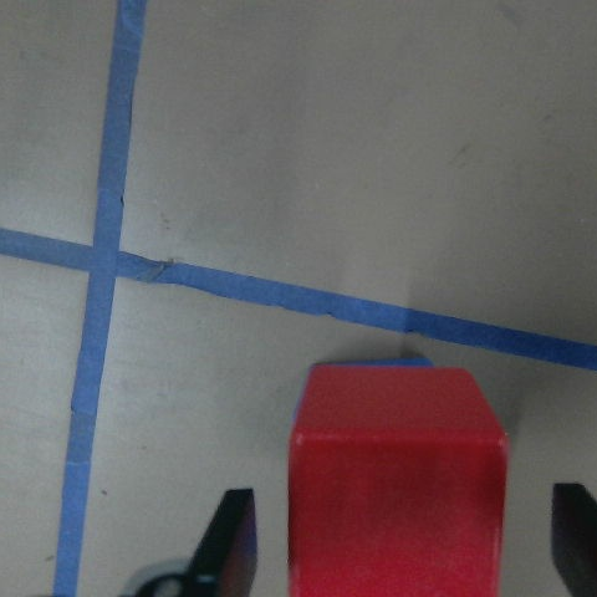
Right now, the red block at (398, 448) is 4 centimeters from the gripper tips.
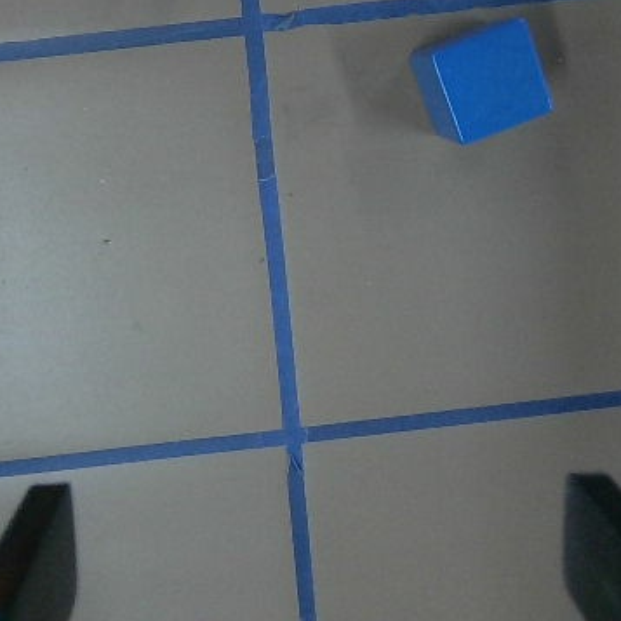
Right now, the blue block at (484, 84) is 28 centimeters from the gripper tips.
